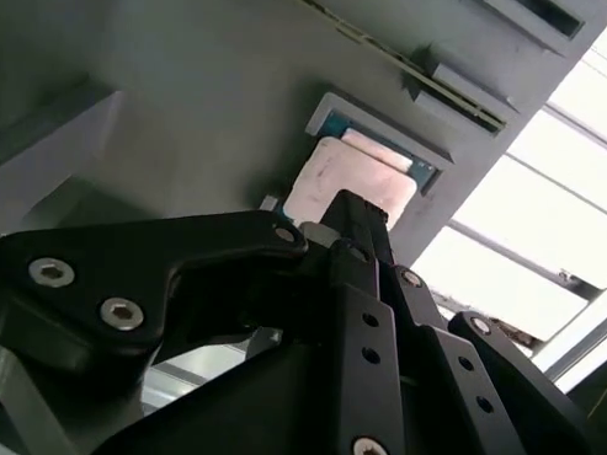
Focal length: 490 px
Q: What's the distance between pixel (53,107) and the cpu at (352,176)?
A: About 4.2 in apart.
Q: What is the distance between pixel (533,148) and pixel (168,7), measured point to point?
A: It comes to 5.9 in.
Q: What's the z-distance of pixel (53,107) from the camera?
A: Maybe 6.4 in.
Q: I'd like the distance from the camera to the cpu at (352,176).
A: Somewhere near 7.4 in.
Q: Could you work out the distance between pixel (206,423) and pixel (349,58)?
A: It comes to 5.8 in.
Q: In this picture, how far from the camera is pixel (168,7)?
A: Around 6.9 in.
